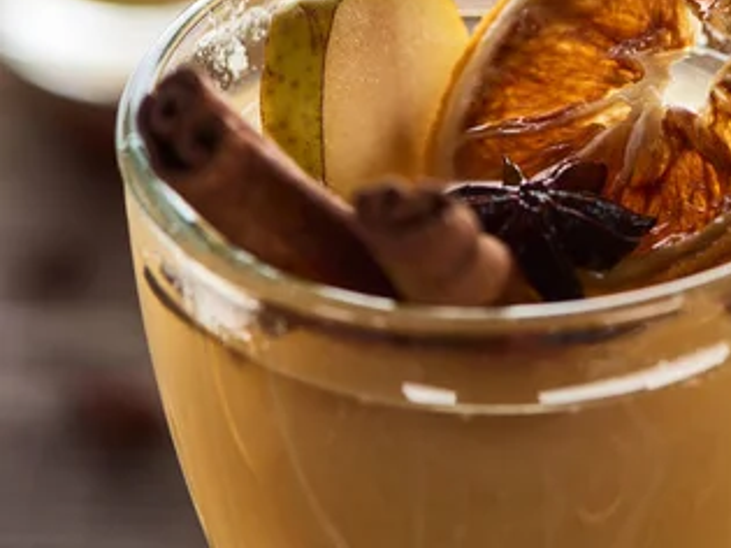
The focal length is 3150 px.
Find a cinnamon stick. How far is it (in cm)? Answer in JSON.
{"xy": [251, 186], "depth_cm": 30.7}
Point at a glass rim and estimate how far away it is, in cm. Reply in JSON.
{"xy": [374, 307], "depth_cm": 30.4}
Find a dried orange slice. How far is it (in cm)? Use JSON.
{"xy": [699, 49], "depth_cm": 34.3}
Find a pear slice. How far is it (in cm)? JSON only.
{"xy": [358, 33], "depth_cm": 32.6}
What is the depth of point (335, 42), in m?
0.32
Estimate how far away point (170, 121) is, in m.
0.30
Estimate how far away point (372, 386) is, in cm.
30.9
